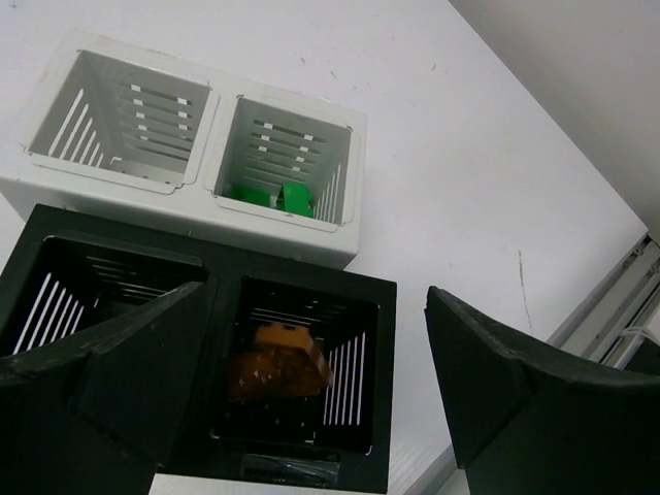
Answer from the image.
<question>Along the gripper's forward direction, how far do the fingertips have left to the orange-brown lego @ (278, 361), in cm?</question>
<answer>2.9 centimeters</answer>
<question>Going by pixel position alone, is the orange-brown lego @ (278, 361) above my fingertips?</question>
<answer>no</answer>
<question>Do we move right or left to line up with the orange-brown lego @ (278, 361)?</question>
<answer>left</answer>
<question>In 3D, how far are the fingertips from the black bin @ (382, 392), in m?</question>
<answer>0.083 meters</answer>
